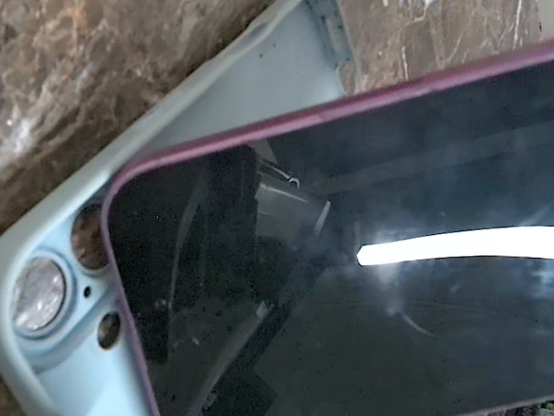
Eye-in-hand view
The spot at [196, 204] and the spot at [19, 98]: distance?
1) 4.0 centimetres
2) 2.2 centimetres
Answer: 1)
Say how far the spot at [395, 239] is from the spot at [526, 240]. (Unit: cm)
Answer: 2.4 centimetres.
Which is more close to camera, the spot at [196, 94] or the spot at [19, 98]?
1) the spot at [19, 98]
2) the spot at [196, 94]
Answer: 1)
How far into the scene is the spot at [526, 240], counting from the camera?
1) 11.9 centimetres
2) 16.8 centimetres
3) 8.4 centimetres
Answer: 1)
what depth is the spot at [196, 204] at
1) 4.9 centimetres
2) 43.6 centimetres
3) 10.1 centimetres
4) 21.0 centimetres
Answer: 3)
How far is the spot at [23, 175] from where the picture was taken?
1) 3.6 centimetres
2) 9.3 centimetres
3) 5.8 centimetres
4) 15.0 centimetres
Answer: 2)
